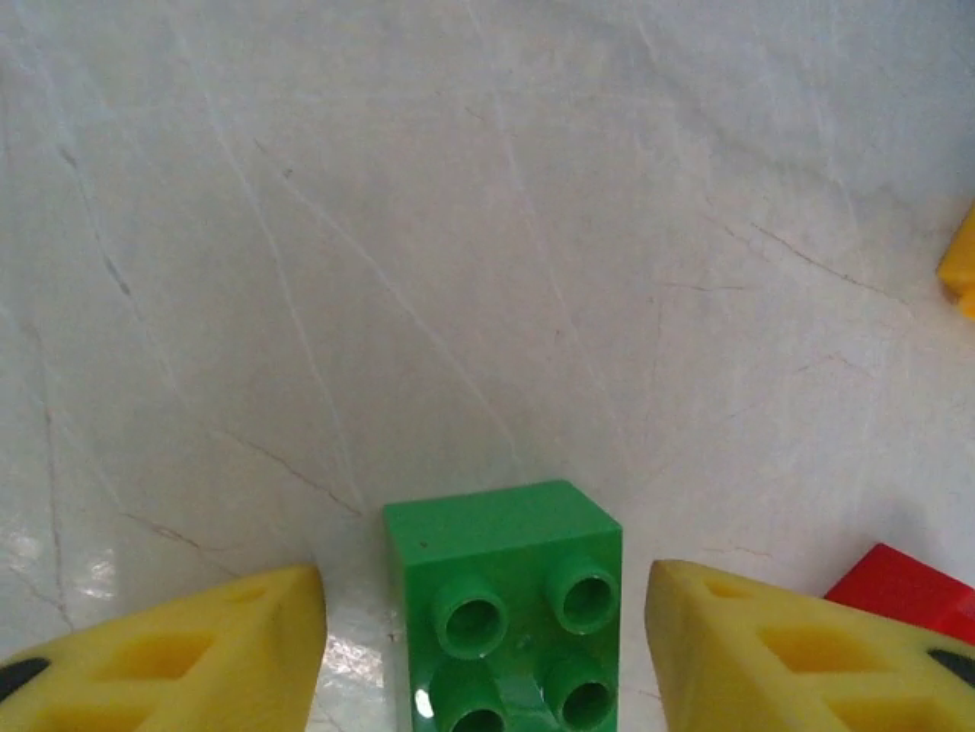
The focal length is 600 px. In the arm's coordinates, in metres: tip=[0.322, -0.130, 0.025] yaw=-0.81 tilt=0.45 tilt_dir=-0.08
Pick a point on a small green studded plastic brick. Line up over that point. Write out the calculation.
Small green studded plastic brick: at (506, 575)
Spot straight below the gripper: (484, 594)
Error right in the image ≈ -0.001 m
Error up in the image ≈ 0.009 m
Image right, in the arm's axes = (cos(yaw), sin(yaw)) = (cos(-0.81), sin(-0.81)) = (0.689, -0.724)
Image up, in the arm's axes = (-sin(yaw), cos(yaw)) = (0.724, 0.689)
Move = error right * image right + error up * image up = -0.001 * (0.689, -0.724) + 0.009 * (0.724, 0.689) = (0.006, 0.007) m
Goal = tip + move = (0.322, -0.130) + (0.006, 0.007) = (0.328, -0.123) m
Distance to move = sqrt(0.006^2 + 0.007^2) = 0.009 m
Lined up already (within 0.02 m)? 0.009 < 0.02, so yes
